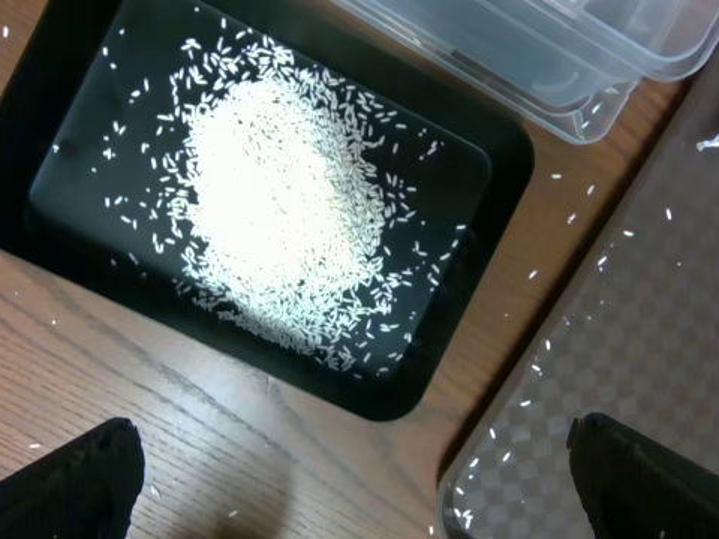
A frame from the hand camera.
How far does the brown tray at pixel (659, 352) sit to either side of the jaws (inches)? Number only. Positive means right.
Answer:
8.0
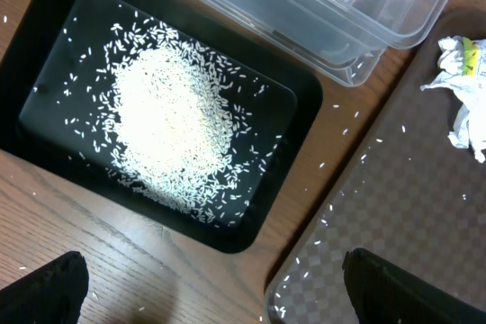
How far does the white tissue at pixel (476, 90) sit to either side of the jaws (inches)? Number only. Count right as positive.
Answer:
10.3
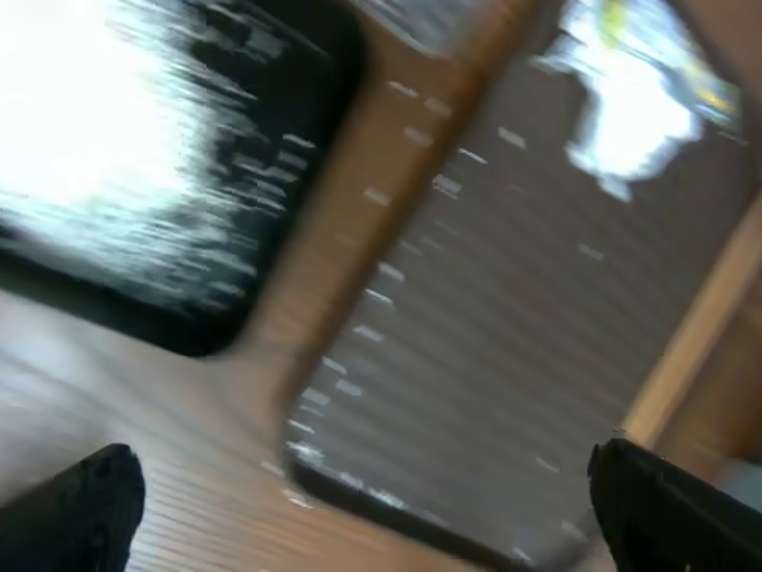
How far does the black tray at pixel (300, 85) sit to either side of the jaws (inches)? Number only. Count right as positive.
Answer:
-1.3
